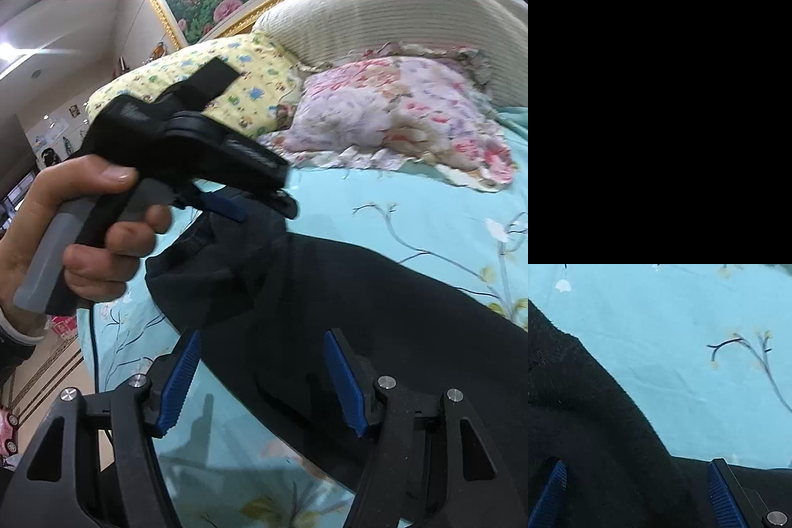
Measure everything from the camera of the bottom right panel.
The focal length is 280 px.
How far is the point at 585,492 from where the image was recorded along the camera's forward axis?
0.121 m

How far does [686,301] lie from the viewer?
20.1 cm

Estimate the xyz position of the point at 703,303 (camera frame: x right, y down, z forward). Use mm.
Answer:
(34, -70, 203)

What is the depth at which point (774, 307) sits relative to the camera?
215mm

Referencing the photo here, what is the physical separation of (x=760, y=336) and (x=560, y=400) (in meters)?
0.161

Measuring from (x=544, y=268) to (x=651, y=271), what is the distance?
8.4 cm

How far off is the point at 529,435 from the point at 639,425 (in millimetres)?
49

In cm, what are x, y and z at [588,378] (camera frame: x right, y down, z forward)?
(-3.0, -0.7, 11.4)

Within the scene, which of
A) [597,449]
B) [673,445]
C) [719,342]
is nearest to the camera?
[597,449]

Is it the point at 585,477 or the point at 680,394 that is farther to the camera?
the point at 680,394

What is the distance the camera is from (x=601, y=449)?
12.0 cm

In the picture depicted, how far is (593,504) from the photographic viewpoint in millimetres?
122

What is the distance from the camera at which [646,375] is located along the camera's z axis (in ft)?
0.601

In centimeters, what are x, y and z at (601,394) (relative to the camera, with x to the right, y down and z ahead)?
(-2.4, -0.1, 11.6)

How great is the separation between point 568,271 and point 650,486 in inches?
6.44

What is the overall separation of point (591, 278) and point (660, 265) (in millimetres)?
56

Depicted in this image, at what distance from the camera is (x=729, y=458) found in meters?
0.181

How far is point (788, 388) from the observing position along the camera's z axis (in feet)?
0.664

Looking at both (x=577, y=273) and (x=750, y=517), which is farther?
(x=577, y=273)

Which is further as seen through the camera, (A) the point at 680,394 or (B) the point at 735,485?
(A) the point at 680,394

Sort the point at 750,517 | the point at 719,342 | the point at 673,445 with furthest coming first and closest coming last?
the point at 719,342 > the point at 673,445 > the point at 750,517

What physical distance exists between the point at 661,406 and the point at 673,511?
7.4cm

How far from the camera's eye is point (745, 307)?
209 mm
